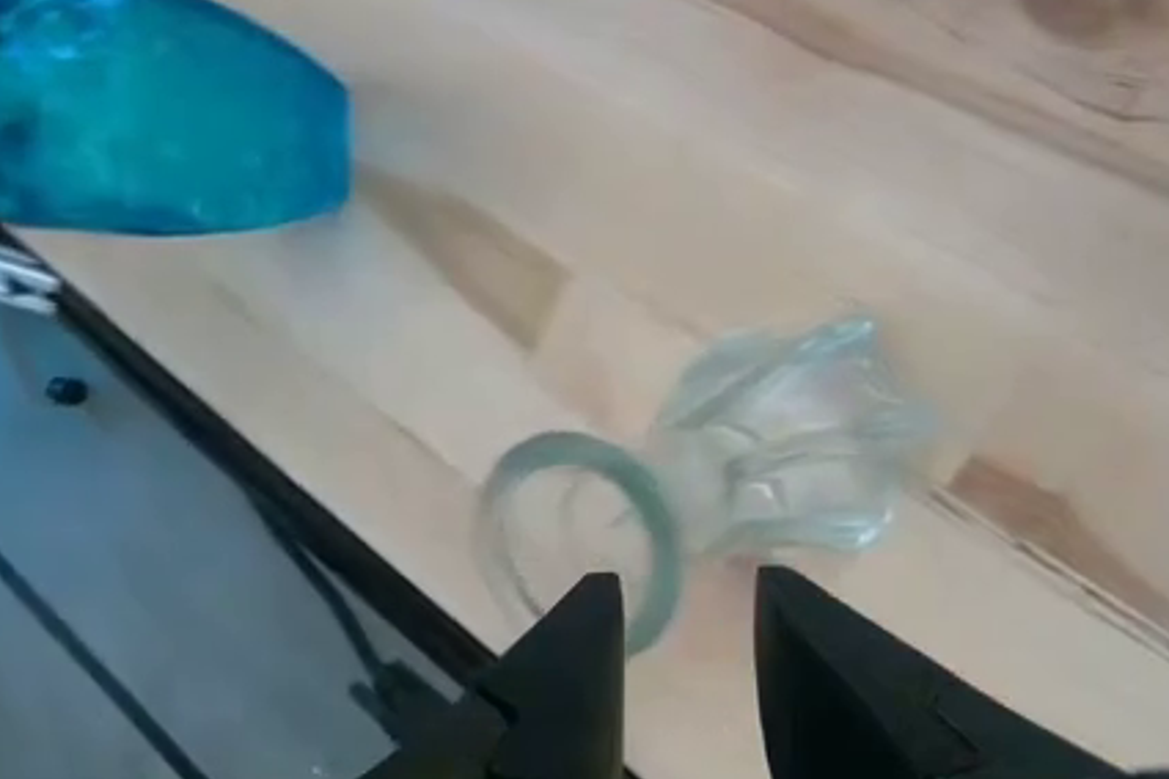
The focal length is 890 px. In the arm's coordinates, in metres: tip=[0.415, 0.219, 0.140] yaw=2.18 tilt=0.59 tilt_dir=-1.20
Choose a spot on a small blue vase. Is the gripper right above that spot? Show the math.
Small blue vase: at (149, 122)
Spot straight below the gripper: (957, 421)
Offset right in the picture ≈ -0.190 m
Offset up in the picture ≈ 0.075 m
Picture right, in the arm's axes = (cos(yaw), sin(yaw)) = (cos(2.18), sin(2.18)) = (-0.572, 0.820)
Picture up, in the arm's axes = (-sin(yaw), cos(yaw)) = (-0.820, -0.572)
Move = offset right · picture right + offset up · picture up = -0.190 · (-0.572, 0.820) + 0.075 · (-0.820, -0.572) = (0.047, -0.199) m
Goal = tip + move = (0.415, 0.219) + (0.047, -0.199) = (0.462, 0.020) m
Distance to move = √(0.047² + (-0.199)²) = 0.204 m
Lined up (within 0.02 m)? 0.204 ≥ 0.02, so no
